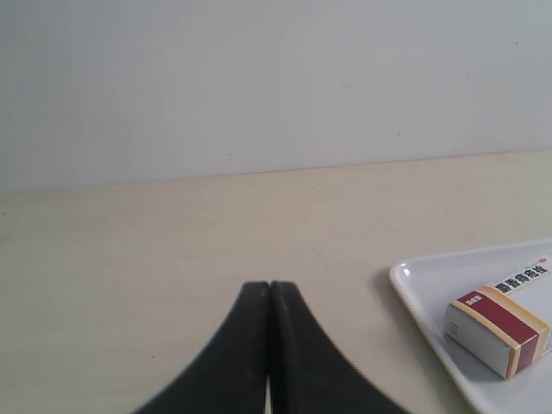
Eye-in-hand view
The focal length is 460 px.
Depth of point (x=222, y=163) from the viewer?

0.662 metres

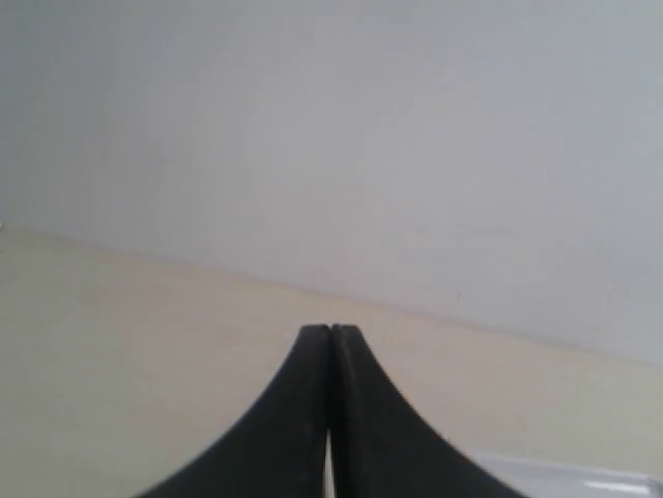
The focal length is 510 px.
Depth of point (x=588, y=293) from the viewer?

0.667 metres

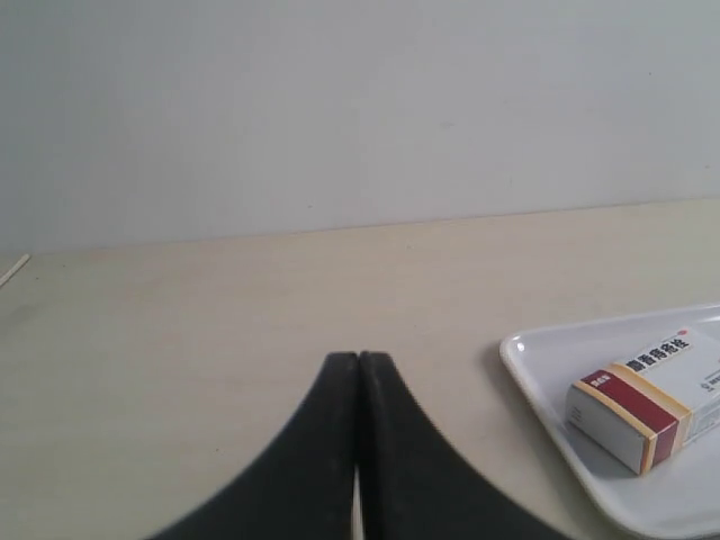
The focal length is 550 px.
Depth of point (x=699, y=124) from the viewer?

0.654 metres

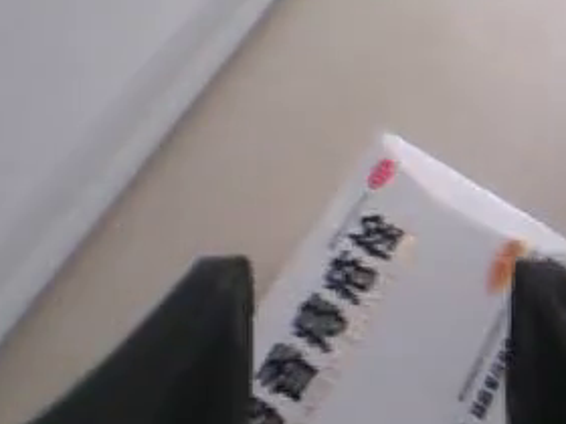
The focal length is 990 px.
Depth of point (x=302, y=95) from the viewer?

0.269 metres

